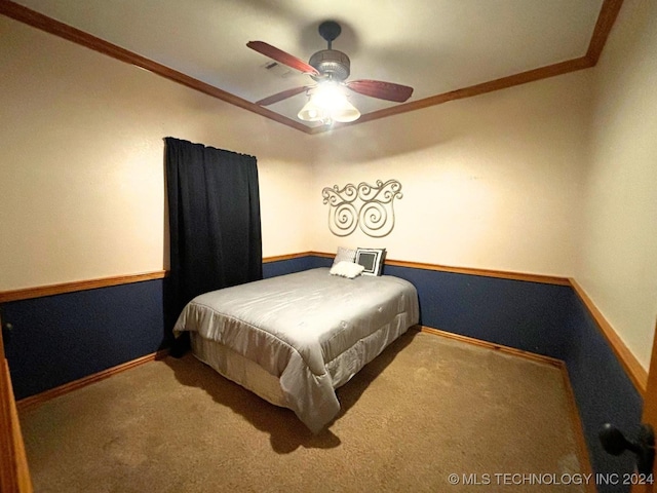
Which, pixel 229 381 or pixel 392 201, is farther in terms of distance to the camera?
pixel 392 201

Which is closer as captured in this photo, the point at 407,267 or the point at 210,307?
the point at 210,307

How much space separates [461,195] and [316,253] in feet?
6.64

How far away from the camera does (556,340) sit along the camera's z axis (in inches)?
89.3

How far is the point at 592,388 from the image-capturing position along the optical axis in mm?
1365

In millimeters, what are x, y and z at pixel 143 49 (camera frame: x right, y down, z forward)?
(-1409, -1495, 2031)

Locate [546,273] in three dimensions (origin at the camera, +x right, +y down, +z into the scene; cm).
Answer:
(189, 24, 231)

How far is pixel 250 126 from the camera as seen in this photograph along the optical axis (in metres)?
3.04

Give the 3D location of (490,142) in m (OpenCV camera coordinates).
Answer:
(1.52, -0.98, 2.51)

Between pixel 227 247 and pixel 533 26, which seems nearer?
pixel 533 26

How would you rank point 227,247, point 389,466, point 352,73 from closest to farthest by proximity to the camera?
point 389,466 → point 352,73 → point 227,247

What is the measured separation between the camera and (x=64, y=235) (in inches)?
73.5

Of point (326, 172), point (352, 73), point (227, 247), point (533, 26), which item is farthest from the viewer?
point (326, 172)

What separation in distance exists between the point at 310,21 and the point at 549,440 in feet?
9.55

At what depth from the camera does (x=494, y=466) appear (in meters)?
1.38

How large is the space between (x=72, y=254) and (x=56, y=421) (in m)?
1.07

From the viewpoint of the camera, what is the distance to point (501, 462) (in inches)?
55.1

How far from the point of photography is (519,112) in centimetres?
236

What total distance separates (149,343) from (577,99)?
4.05 meters

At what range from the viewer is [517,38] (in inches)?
73.0

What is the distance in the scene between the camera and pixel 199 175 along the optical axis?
2.52m

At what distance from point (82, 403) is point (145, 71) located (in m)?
2.52

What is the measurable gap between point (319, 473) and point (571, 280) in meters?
2.35
